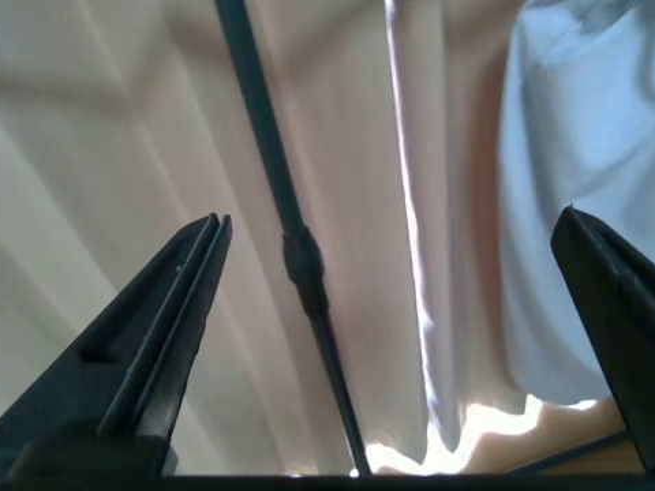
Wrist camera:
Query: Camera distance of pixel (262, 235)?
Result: The camera sees pixel (262, 235) at a depth of 0.606 meters.
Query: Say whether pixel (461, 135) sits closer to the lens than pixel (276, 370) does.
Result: Yes
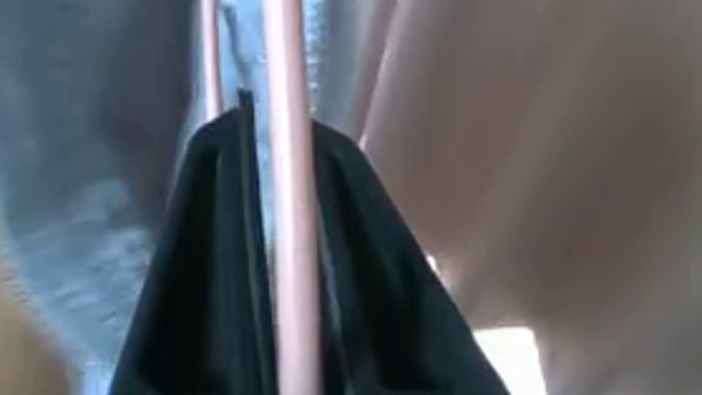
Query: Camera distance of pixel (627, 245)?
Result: The camera sees pixel (627, 245) at a depth of 0.956 meters.
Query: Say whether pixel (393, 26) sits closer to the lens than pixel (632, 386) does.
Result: Yes
